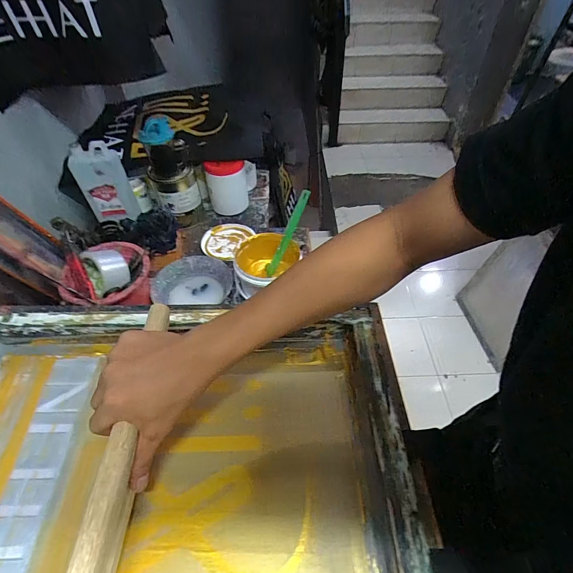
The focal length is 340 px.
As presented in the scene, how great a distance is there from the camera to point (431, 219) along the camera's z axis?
0.306 meters

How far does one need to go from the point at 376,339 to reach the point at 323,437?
139mm

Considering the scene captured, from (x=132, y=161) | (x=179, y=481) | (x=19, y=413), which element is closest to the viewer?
(x=179, y=481)

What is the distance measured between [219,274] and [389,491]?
51.1 centimetres

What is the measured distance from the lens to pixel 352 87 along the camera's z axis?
2.455 meters

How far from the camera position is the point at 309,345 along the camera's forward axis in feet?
1.577

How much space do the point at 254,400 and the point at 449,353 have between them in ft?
4.346

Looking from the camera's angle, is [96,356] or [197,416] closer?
[197,416]

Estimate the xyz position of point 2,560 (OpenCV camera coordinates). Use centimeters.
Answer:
(-26.8, 25.9, 32.1)

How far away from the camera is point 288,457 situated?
38.4 cm

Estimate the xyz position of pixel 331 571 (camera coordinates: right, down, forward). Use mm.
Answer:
(43, 269, 319)

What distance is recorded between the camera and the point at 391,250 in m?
0.328

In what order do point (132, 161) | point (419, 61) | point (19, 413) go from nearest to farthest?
1. point (19, 413)
2. point (132, 161)
3. point (419, 61)

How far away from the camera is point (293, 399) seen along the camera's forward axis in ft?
1.413

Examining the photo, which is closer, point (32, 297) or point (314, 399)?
point (314, 399)

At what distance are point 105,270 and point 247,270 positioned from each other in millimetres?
265

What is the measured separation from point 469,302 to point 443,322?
148 mm

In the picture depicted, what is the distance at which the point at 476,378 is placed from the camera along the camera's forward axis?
1433 mm

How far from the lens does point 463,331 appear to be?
1540 mm

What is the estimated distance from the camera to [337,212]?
2131mm

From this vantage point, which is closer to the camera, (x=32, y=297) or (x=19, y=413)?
(x=19, y=413)

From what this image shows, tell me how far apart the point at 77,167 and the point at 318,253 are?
0.677 m

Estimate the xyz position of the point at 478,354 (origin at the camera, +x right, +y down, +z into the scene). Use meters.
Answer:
(0.840, 0.298, 1.482)
